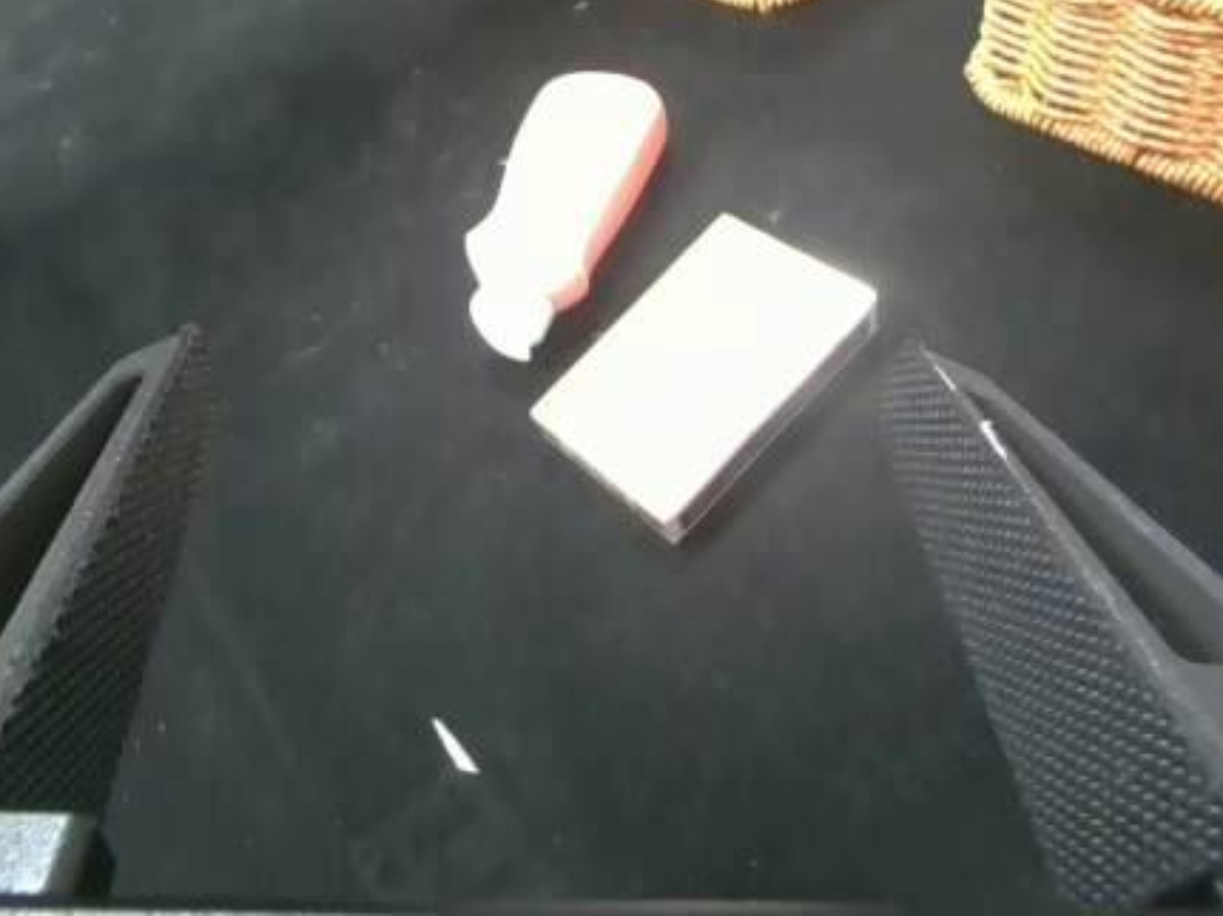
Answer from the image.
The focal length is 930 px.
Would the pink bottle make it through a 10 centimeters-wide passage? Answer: yes
